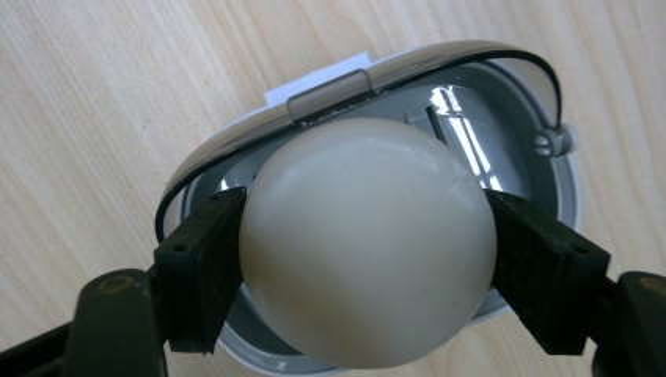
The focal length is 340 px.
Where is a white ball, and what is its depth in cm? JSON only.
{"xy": [368, 223], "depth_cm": 7.8}
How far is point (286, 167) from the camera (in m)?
0.079
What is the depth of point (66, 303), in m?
0.161
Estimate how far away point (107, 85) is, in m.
0.141
